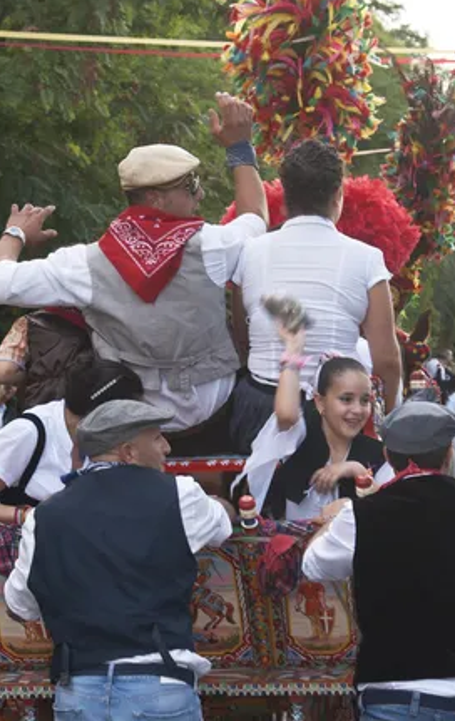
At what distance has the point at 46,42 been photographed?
13753 mm

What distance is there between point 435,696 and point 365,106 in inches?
150

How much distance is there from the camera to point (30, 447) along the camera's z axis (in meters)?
5.64

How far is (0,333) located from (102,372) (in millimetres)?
10181

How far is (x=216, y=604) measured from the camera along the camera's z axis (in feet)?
17.6

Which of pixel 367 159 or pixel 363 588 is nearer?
pixel 363 588

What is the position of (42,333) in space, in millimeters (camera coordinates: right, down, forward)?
(-666, -96, 5997)

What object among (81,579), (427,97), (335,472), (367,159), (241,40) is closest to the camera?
(81,579)

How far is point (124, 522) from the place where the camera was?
448 centimetres

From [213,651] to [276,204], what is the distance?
8.96 feet

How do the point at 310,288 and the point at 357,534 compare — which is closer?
the point at 357,534

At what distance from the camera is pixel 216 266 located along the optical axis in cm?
582

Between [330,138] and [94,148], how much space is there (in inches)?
322

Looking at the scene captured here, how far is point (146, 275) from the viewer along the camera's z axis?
568 centimetres

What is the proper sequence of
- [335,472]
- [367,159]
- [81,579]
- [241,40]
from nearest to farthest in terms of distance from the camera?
[81,579], [335,472], [241,40], [367,159]

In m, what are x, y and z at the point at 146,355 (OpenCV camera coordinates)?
(-0.28, -0.02, 5.79)

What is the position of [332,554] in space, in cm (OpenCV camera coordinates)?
(29, 54, 461)

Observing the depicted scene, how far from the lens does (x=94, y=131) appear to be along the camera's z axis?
1530 cm

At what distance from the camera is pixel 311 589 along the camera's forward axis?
530 centimetres

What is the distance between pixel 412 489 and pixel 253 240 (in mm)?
1587

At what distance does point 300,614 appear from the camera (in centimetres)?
536

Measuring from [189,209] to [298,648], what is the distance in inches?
63.1

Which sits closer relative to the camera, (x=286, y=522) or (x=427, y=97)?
(x=286, y=522)
